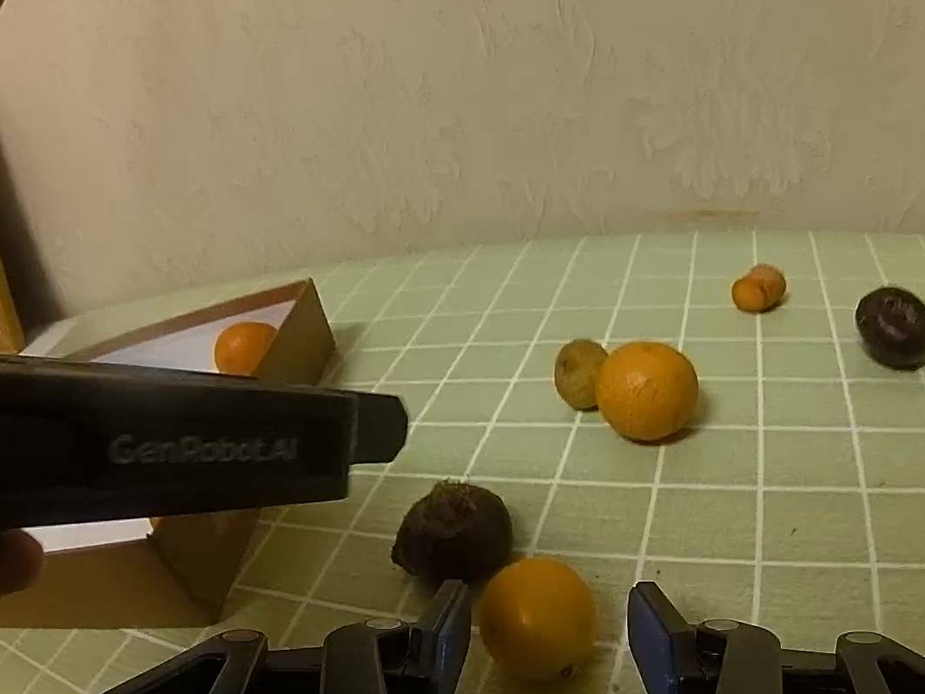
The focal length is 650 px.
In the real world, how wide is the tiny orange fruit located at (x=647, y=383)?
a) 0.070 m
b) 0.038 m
b)
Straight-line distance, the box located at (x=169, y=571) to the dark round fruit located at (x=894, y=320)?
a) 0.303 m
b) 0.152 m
a)
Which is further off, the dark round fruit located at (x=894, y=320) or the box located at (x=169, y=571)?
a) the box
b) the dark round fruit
b)
